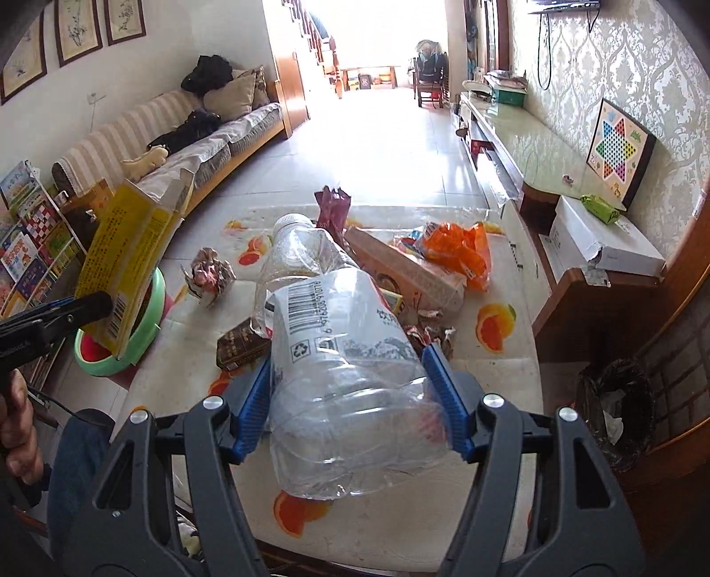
| z offset the spot at pixel (487, 229) from the spot at pixel (171, 192) | 0.27 m |
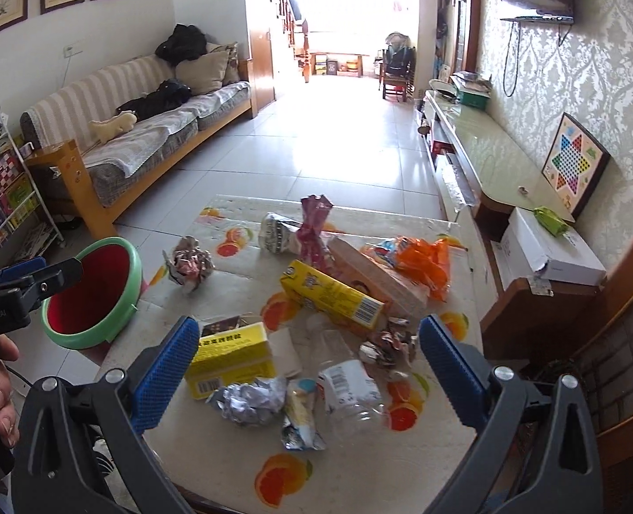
| z offset the spot at pixel (375, 88) from the spot at pixel (161, 262) | 2.23 m |
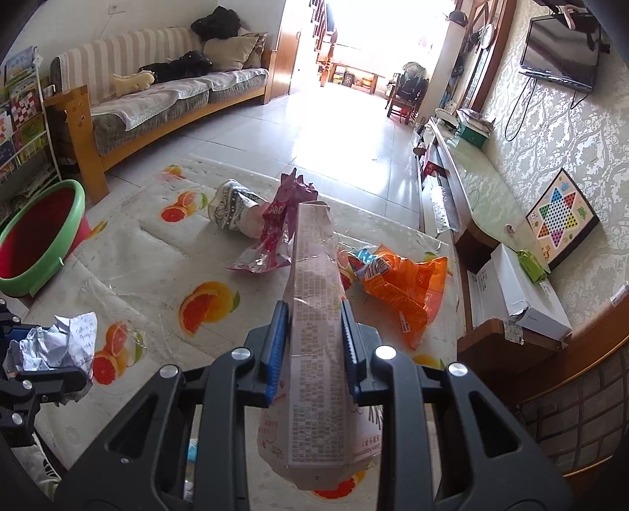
| z offset the spot at pixel (225, 89) from the spot at pixel (494, 358) | 0.99 m |
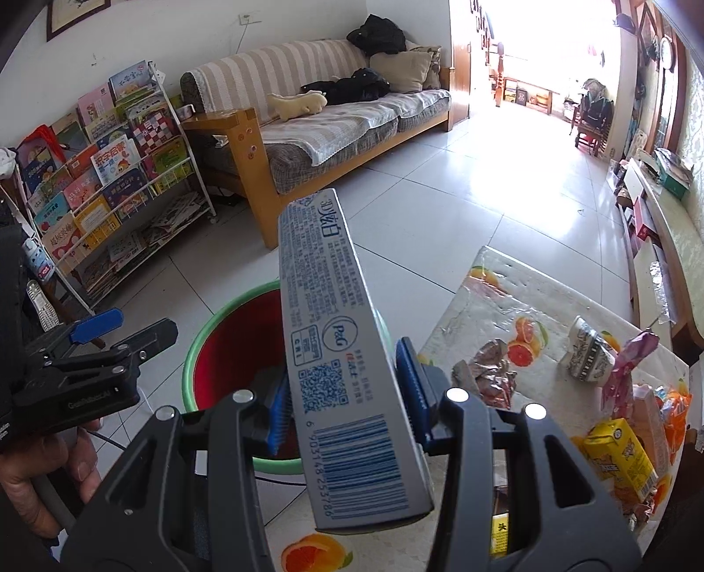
| z offset the spot at pixel (449, 93) from the spot at pixel (229, 262) | 0.55 m |
